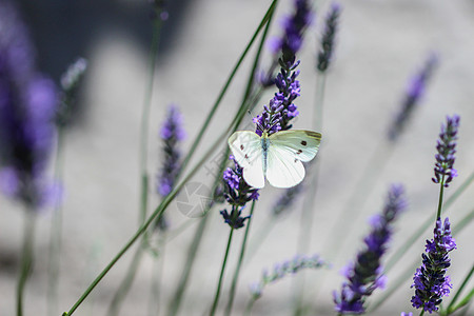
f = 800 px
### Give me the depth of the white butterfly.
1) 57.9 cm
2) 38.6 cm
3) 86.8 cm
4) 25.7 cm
2

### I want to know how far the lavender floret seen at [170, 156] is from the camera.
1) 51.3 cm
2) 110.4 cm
1

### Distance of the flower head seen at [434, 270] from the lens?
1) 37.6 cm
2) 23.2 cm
1

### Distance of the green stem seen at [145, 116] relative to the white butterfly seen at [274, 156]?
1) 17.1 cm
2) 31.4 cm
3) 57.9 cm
1

